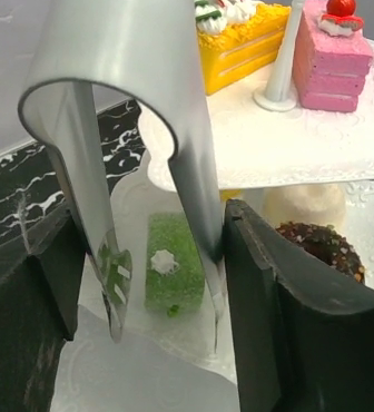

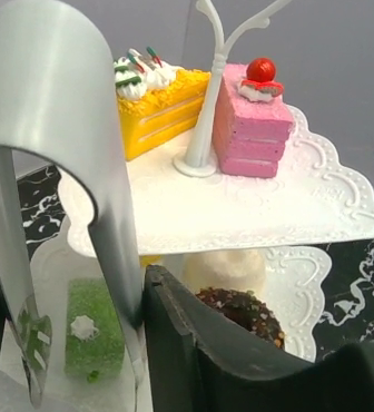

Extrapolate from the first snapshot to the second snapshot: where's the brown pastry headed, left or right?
left
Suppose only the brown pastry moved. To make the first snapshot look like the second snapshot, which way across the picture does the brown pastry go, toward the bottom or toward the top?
toward the bottom
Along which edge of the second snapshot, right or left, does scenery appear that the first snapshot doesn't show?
right
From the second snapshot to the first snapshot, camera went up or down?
down
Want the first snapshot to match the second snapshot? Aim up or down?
up
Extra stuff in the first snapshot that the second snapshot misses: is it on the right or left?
left
